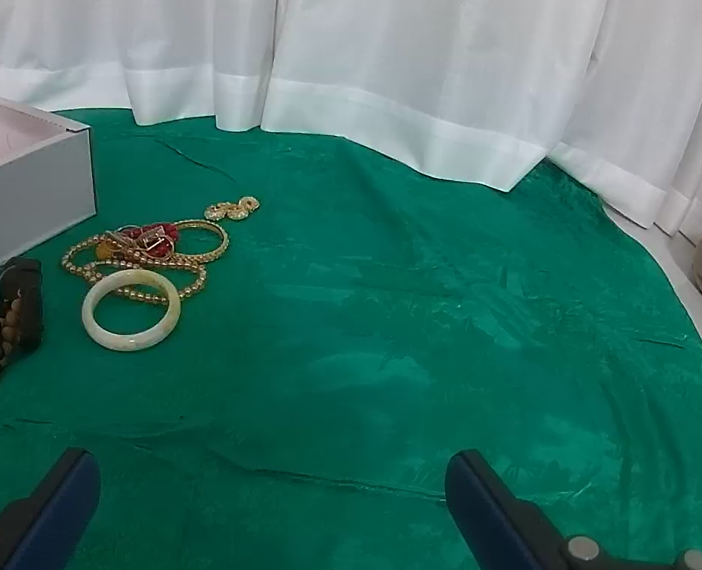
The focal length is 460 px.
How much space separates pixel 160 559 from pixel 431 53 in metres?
0.636

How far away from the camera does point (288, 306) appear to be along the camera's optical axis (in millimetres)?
360

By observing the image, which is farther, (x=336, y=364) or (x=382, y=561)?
(x=336, y=364)

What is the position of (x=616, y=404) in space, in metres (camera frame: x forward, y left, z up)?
(0.352, -0.245, -0.100)

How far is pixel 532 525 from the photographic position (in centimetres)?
7.5

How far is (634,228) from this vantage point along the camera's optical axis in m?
0.770

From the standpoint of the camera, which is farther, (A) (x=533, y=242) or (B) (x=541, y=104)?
(B) (x=541, y=104)

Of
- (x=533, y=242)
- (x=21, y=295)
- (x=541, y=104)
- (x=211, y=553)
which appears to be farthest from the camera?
(x=541, y=104)

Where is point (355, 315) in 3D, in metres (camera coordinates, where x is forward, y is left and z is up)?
(0.369, -0.004, -0.025)

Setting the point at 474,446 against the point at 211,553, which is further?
the point at 474,446

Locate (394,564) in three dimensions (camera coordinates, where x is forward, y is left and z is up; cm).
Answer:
(21.6, -3.0, -15.1)

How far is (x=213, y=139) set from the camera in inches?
23.64

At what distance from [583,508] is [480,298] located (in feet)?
0.706

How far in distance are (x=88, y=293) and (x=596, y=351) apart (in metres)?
0.460

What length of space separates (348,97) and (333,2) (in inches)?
5.84

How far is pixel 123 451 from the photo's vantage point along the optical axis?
22.5cm

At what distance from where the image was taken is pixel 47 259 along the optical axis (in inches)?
13.61

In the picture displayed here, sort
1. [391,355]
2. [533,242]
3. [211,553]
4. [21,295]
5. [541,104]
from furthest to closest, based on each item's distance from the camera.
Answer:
[541,104]
[533,242]
[391,355]
[21,295]
[211,553]

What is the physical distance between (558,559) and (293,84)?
0.657m

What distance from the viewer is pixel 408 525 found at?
0.237 m

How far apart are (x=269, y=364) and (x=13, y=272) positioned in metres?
0.206

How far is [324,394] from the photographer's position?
29.9 cm

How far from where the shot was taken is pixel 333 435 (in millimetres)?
276
